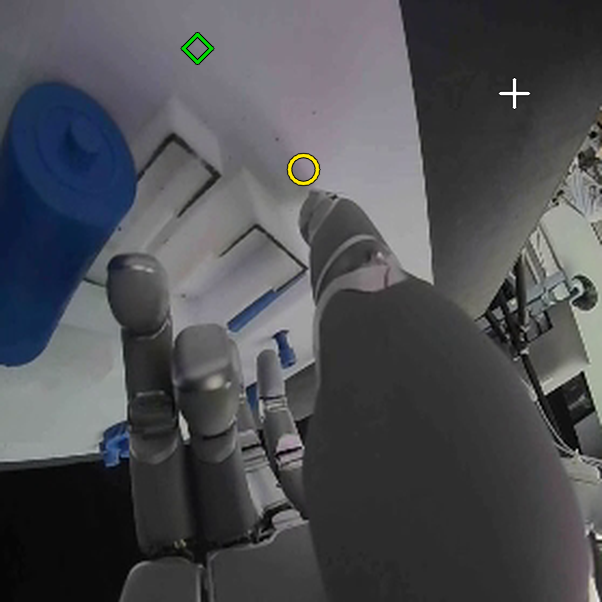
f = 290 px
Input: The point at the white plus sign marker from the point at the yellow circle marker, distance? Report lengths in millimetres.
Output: 109mm
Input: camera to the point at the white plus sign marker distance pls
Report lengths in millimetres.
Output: 105mm
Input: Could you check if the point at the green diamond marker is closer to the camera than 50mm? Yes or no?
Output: No
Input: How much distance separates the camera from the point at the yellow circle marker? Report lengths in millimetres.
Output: 109mm
